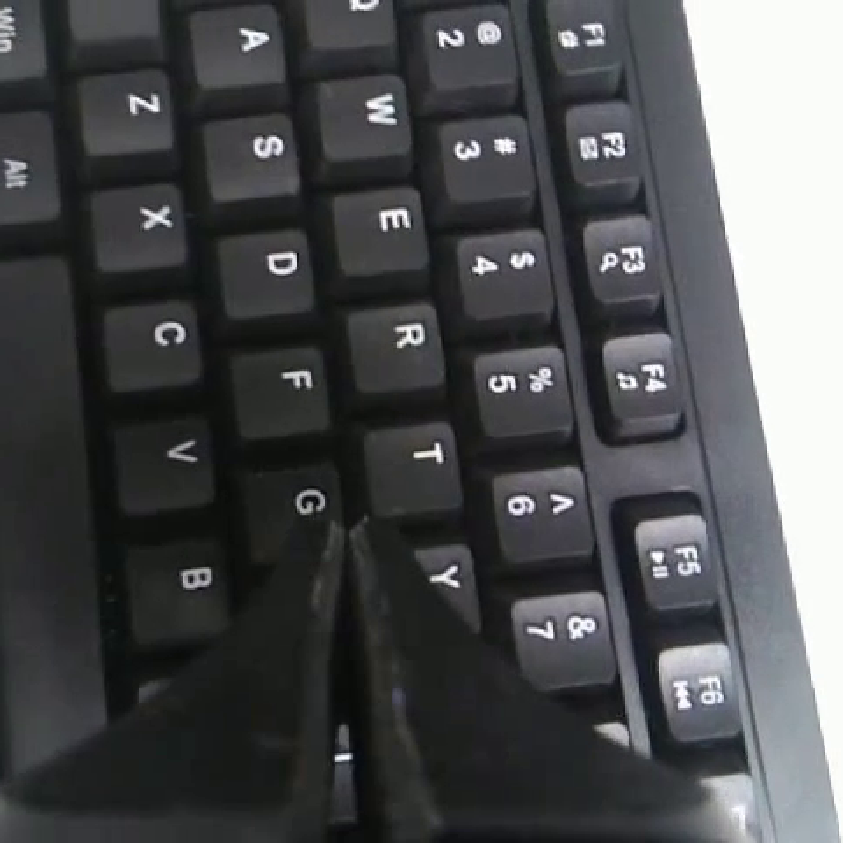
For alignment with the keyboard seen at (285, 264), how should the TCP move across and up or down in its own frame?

Left: 0.9 cm / up: 4.4 cm.

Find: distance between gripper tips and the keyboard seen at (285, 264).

5.7 cm.

